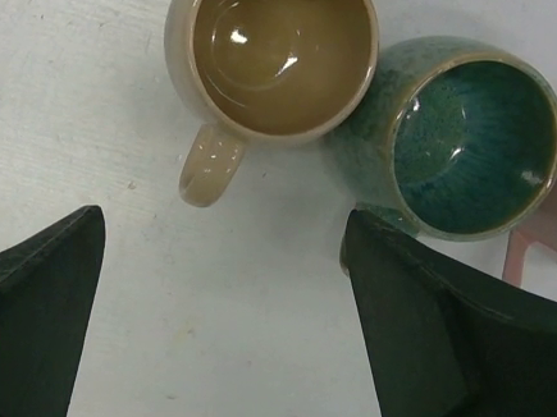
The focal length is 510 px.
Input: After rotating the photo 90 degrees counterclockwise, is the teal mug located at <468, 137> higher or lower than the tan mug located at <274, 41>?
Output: higher
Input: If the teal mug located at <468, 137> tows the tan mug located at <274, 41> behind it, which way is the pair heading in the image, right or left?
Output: right
